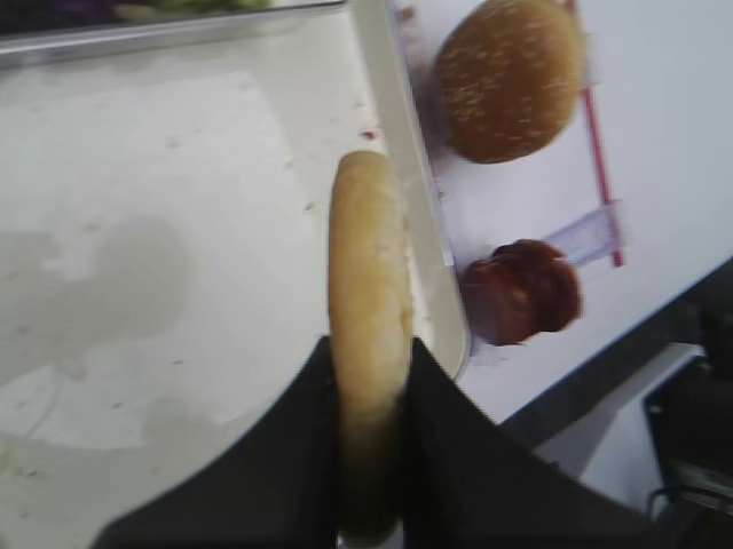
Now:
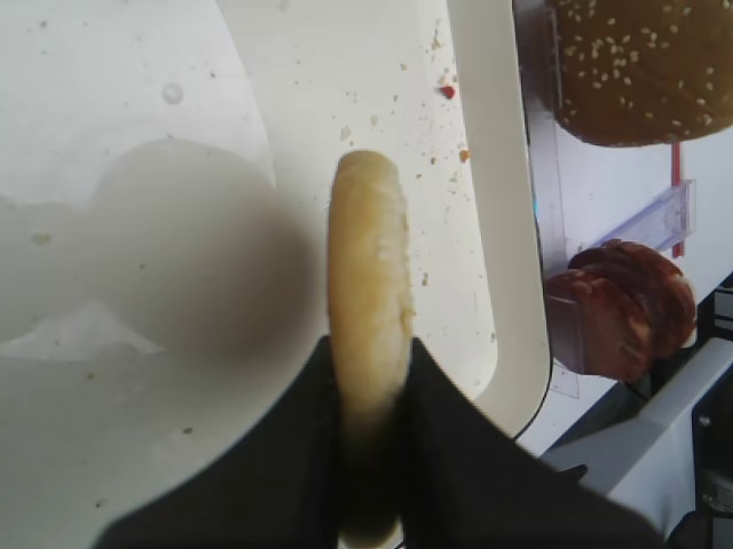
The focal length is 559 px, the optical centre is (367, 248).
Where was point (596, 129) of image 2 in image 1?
[472, 151]
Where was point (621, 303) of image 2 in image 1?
[510, 277]
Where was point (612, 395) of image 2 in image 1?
[566, 386]
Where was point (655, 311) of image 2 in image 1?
[542, 284]
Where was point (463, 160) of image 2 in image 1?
hidden
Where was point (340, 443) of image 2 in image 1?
on the gripper
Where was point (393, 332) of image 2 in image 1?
moved
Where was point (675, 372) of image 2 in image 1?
[634, 372]
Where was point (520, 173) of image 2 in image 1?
[426, 184]
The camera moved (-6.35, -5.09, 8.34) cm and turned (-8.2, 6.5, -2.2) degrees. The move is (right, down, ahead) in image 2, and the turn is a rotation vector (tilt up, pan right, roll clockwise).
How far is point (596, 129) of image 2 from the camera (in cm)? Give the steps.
In image 1: (472, 151)
Lens distortion: small
Without the rotation = (472, 151) rotated by (8.2, -6.5, 2.2) degrees = (415, 71)
Parallax in x = 415 − 596 = -181 px
Pixels from centre = 415 − 367 = 48 px
Depth = (focal length × move right − pixels from centre × move ahead) / parallax = (559 × (-6.35) − 48 × 8.34) / (-181) = (-3549.65 − 400.32) / (-181) = -3949.97 / (-181) = 21.8 cm
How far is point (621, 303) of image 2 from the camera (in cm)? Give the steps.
In image 1: (510, 277)
Lens distortion: small
Without the rotation = (510, 277) rotated by (8.2, -6.5, 2.2) degrees = (445, 201)
Parallax in x = 445 − 621 = -176 px
Pixels from centre = 445 − 367 = 78 px
Depth = (focal length × move right − pixels from centre × move ahead) / parallax = (559 × (-6.35) − 78 × 8.34) / (-176) = (-3549.65 − 650.52) / (-176) = -4200.17 / (-176) = 23.9 cm
